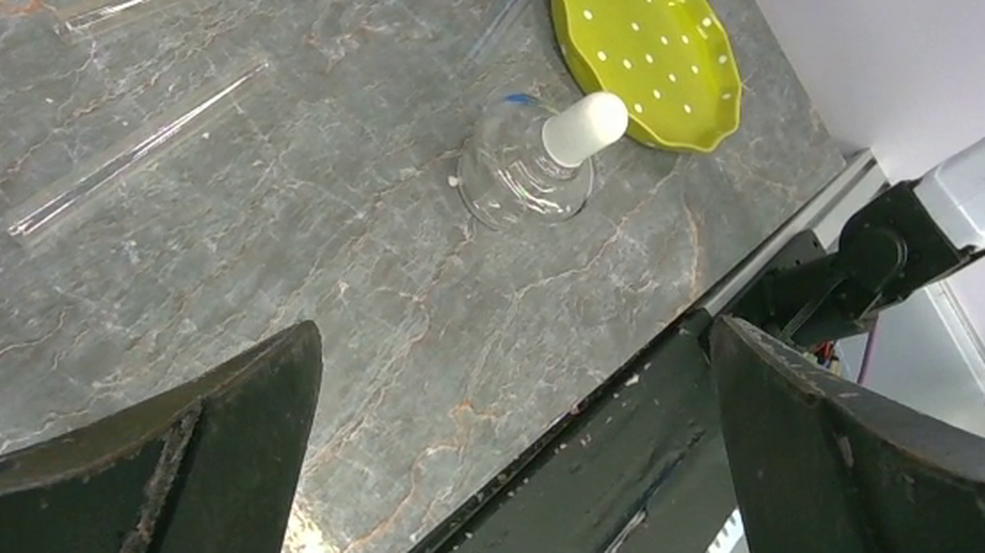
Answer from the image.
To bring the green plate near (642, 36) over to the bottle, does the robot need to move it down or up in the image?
down
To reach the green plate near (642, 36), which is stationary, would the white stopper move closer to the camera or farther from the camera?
farther
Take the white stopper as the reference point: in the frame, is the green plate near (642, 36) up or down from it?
up
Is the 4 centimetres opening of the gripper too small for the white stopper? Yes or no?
No
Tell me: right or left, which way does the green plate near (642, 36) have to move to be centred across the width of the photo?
left
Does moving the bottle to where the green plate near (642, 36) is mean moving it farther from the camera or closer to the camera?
farther
